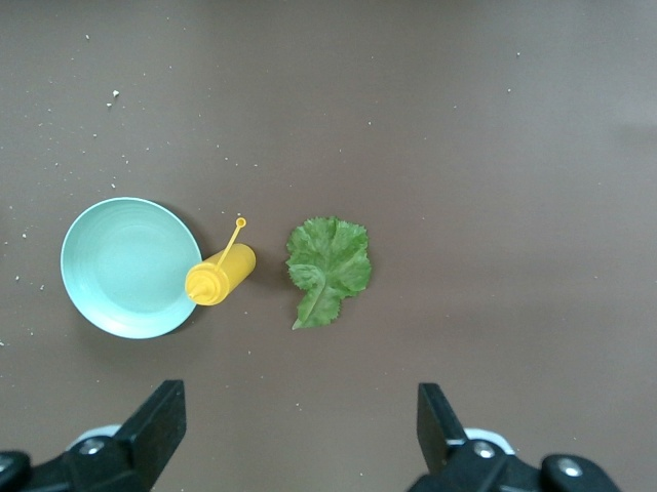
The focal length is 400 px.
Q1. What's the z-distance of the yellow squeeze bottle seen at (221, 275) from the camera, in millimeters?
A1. 418 millimeters.

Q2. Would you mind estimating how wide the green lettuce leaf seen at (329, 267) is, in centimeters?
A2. 10.9 centimeters.

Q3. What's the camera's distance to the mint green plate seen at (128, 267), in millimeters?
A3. 562 millimeters.

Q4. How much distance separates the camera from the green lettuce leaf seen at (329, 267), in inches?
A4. 21.6 inches.

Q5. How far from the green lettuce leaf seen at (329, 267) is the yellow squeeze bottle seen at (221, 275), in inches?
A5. 6.8 inches.

